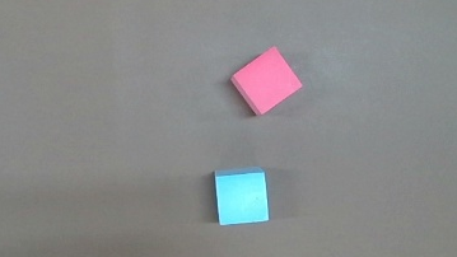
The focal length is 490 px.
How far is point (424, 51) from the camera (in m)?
0.626
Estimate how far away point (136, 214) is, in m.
0.659
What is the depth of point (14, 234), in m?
0.668
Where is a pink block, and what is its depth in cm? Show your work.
Pixel: (265, 82)
Endpoints: (244, 97), (288, 66)
Size in pixels = √((288 - 244)² + (97 - 66)²) = 54 px
Actual size ≈ 6.3 cm
Depth = focal length · actual size / size in pixels = 490 · 6.3 / 54 = 57.2 cm
